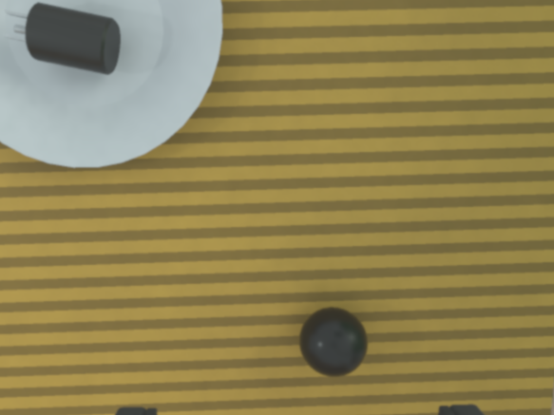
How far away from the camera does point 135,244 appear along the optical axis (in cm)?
32.7

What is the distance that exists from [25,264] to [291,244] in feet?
0.588

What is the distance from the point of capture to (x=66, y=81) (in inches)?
11.99

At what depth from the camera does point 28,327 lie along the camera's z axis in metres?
0.330

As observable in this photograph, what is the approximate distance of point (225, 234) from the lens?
1.081 feet

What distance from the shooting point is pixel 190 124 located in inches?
12.49

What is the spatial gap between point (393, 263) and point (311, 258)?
2.24 inches

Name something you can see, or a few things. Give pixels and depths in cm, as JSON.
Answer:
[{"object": "plate", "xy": [67, 99], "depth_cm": 30.6}, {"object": "ball", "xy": [333, 342], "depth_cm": 30.1}, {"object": "plug", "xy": [69, 38], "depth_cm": 26.8}]

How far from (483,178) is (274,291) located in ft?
0.521

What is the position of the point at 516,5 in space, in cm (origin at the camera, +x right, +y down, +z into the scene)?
(14.9, -12.6, 32.0)

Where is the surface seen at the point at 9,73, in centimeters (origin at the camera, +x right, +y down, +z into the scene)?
(-16.4, -8.2, 29.9)

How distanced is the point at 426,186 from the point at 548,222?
0.089 metres

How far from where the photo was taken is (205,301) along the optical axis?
1.101ft

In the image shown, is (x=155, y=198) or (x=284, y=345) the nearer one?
(x=155, y=198)

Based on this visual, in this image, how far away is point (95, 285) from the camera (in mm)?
329

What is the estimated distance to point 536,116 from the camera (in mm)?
331
